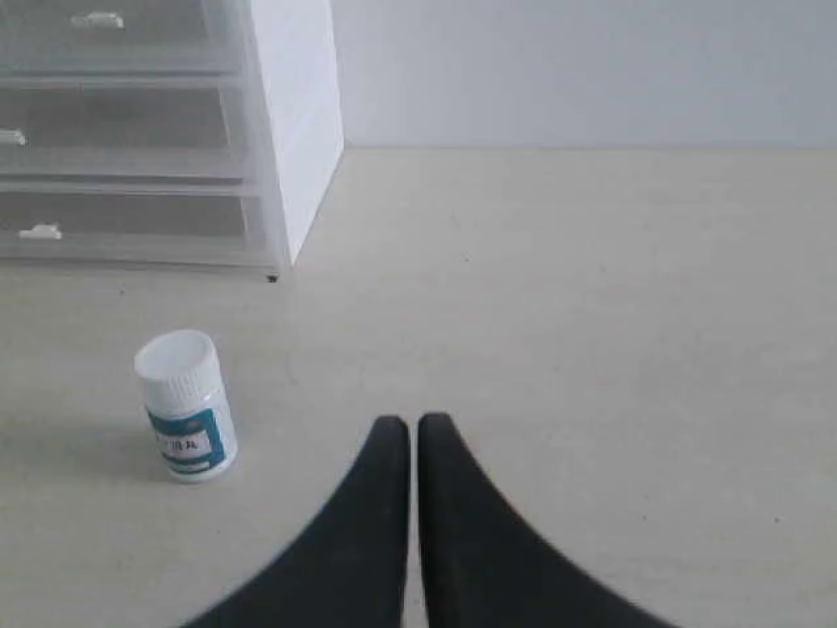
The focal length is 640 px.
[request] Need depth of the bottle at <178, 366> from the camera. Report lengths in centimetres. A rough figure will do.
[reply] The depth is 30cm.
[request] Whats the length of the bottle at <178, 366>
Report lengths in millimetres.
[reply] around 80mm
